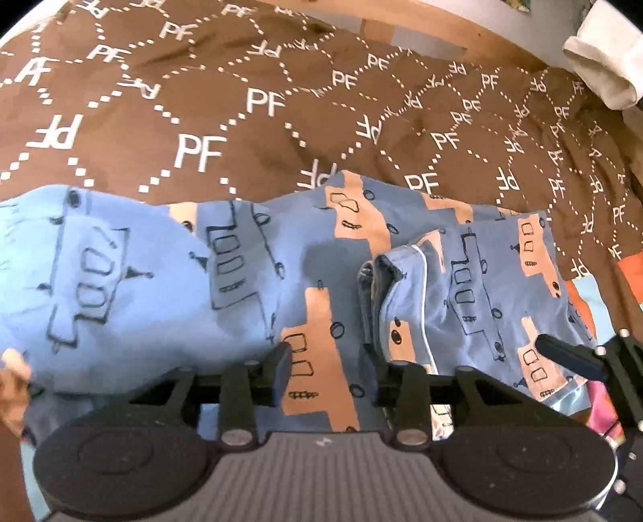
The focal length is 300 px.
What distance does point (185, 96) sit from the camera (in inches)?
6.55

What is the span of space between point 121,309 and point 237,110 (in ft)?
0.515

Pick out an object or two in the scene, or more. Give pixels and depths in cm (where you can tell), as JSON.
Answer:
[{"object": "brown bedspread", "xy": [241, 121], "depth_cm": 18.5}, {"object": "pants", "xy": [322, 281], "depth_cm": 18.3}, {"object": "cream rolled cloth", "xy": [603, 64]}]

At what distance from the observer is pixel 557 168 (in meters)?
0.284

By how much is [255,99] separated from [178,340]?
181 mm

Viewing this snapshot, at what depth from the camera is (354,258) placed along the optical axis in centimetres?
19.4

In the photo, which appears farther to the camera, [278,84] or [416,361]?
[278,84]

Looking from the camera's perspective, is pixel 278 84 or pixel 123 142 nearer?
pixel 123 142

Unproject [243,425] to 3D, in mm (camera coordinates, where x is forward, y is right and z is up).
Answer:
(63, -19, -35)

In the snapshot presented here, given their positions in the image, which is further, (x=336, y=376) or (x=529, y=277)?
(x=529, y=277)

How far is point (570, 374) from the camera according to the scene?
0.165 meters

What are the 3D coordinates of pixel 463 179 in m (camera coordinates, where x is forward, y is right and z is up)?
(0.250, 0.130, 0.094)

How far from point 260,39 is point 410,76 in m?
0.209

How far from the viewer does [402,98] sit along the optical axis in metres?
0.312

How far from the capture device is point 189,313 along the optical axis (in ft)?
0.436

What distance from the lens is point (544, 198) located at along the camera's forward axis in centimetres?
26.5

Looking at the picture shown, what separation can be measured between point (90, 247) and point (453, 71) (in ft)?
1.634

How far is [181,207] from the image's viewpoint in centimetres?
15.3
